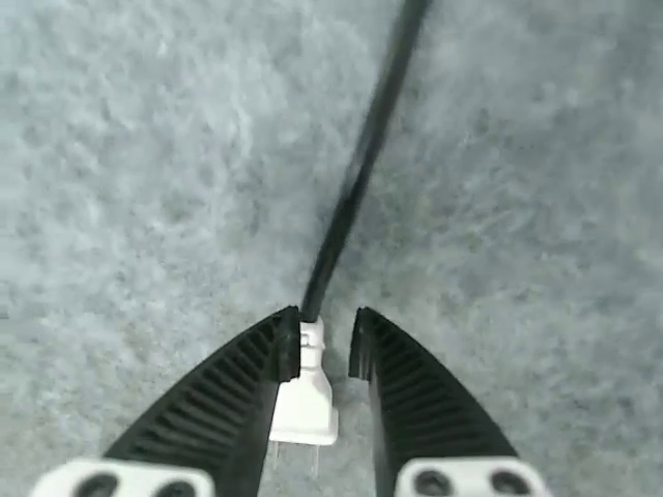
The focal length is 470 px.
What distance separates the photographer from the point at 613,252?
0.131 meters

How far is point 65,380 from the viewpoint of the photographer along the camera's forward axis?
15.4 cm

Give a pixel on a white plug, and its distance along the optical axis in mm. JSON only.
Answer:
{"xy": [303, 404], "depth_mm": 135}

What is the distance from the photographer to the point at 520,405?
15.2cm

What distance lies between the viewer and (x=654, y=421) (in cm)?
15.4

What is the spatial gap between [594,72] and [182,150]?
10.3 cm

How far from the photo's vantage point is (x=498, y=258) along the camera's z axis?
13.2 cm

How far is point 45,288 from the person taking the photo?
140mm

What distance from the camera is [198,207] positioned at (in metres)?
0.129

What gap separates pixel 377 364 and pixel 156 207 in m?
0.073

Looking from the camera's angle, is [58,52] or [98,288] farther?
[98,288]

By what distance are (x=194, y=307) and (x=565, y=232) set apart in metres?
0.108

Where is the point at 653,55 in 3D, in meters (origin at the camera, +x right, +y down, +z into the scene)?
(0.077, -0.045, 0.110)

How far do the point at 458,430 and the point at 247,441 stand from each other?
0.127 ft

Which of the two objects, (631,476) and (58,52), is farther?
(631,476)

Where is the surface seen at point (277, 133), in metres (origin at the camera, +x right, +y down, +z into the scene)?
(-0.013, -0.028, 0.120)

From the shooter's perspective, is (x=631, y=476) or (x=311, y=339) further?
(x=631, y=476)

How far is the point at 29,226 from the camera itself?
13.2 cm
